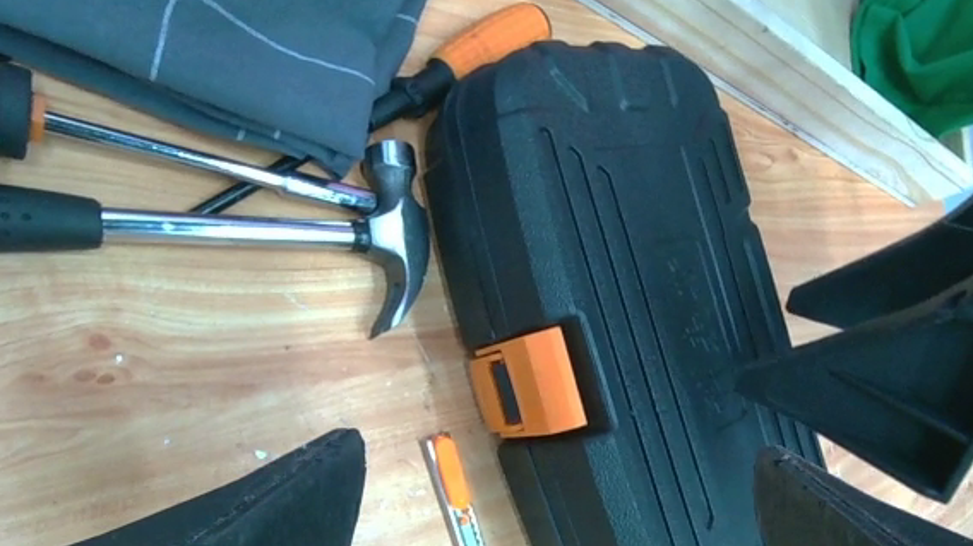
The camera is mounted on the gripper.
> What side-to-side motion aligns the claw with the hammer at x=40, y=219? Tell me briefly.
From here, 142 millimetres to the left.
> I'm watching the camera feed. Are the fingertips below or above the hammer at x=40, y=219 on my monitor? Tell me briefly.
The fingertips appear below the hammer at x=40, y=219 in the image.
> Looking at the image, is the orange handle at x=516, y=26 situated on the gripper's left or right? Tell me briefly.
Easy: left.
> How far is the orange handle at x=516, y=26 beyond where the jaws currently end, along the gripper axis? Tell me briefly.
218 millimetres in the pointing direction.
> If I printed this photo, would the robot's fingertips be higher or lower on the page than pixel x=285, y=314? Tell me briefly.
The robot's fingertips are lower in the photo.
